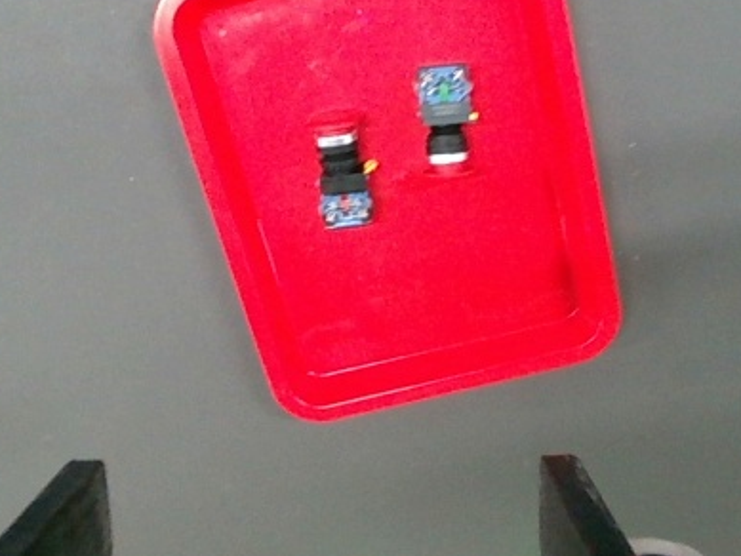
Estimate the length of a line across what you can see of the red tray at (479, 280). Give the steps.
Real size ~ 26.6 cm
Edges: (214, 212), (584, 113)
Size in the image = sqrt((584 - 214)**2 + (212 - 113)**2) = 383 px
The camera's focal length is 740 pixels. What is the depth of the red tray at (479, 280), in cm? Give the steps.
Depth = focal length * real size / size in the image = 740 * 26.6 / 383 = 51.4 cm
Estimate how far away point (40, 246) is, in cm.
55.2
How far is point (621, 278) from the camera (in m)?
0.562
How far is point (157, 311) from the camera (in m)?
0.568
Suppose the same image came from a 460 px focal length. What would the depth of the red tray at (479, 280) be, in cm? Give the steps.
Depth = focal length * real size / size in the image = 460 * 26.6 / 383 = 31.9 cm
